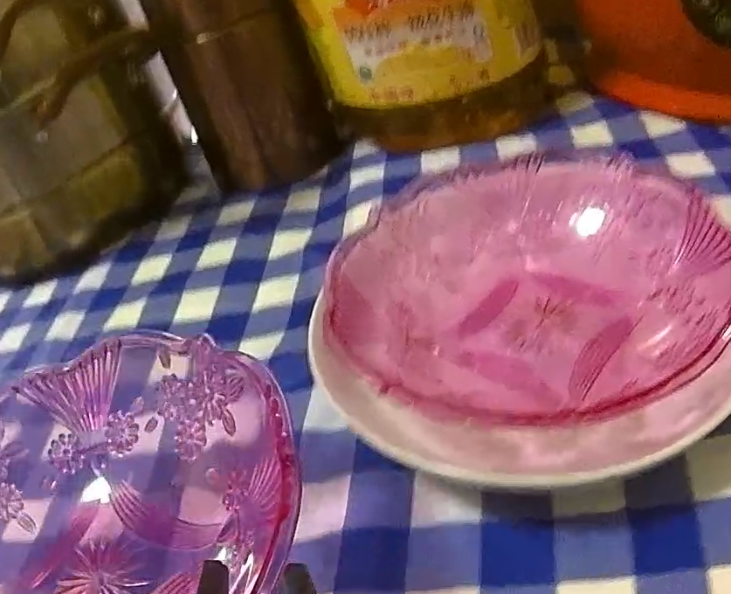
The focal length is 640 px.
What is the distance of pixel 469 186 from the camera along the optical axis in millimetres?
337

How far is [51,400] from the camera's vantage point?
0.223 meters

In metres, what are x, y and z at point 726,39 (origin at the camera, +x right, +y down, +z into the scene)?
(0.238, -0.175, 0.354)

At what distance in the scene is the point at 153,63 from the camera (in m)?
0.513

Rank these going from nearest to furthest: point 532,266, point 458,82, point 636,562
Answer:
point 636,562, point 532,266, point 458,82

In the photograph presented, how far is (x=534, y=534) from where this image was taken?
21.9cm

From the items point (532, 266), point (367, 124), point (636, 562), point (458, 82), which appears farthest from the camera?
point (367, 124)

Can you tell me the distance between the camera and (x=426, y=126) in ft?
1.495

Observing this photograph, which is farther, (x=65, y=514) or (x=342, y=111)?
(x=342, y=111)

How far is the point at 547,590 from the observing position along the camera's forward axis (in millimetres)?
200

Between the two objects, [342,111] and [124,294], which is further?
[342,111]

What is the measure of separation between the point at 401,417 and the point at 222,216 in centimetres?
31.7

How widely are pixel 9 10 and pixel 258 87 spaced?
0.661ft

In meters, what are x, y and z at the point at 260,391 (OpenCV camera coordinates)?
(-0.031, 0.028, 0.190)

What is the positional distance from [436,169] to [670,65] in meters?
0.189

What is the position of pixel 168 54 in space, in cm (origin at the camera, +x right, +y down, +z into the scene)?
(-14.5, -19.6, 47.3)

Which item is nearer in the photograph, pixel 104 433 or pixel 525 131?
pixel 104 433

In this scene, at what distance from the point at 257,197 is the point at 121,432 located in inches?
12.86

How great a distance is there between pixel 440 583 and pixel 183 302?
0.273 meters

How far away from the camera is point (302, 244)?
44.0cm

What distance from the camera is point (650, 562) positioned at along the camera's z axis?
7.73 inches

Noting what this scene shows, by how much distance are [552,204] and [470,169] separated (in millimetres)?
48

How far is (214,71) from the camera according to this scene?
0.473 meters
